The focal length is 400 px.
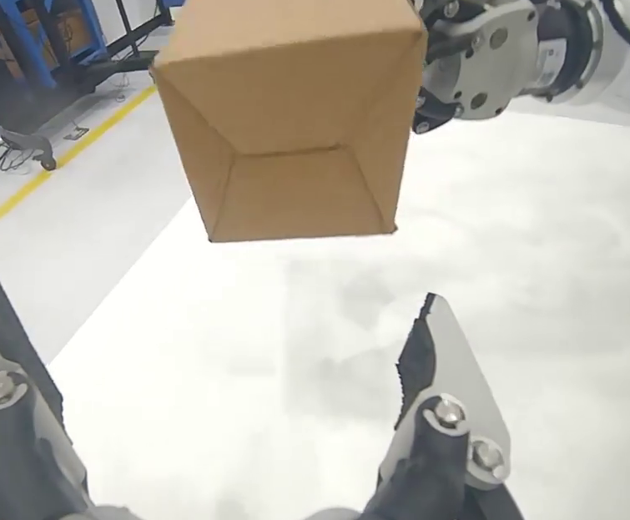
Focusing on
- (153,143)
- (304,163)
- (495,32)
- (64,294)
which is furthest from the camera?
(153,143)

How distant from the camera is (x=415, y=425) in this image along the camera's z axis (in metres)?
0.086

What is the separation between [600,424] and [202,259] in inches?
15.46

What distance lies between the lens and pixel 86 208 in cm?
158.0

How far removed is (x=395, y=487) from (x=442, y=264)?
0.401 metres

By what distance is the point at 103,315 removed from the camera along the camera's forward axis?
1.321ft

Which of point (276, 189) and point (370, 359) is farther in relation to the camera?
point (370, 359)

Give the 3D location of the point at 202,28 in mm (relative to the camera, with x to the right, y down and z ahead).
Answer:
(-38, -79, 134)

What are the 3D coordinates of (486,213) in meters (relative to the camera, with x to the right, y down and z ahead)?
(0.195, -0.053, 0.512)

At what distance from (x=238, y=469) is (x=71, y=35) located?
126.76 inches

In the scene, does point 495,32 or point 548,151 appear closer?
point 495,32

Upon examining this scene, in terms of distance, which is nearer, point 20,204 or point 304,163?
point 304,163

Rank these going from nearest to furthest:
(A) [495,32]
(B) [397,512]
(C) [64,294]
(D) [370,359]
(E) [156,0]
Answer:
(B) [397,512]
(A) [495,32]
(D) [370,359]
(C) [64,294]
(E) [156,0]

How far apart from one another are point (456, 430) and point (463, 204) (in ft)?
1.551

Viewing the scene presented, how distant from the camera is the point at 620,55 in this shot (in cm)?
27.6

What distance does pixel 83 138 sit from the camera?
2042 mm

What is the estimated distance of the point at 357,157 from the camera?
6.00 inches

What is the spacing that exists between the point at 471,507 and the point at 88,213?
5.868 feet

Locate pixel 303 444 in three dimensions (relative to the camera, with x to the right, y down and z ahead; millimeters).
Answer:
(-8, 145, 313)

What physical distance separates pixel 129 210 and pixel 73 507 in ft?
5.480

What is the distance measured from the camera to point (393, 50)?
0.124 metres

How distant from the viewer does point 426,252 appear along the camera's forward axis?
0.467 m

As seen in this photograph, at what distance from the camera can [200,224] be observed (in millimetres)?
507
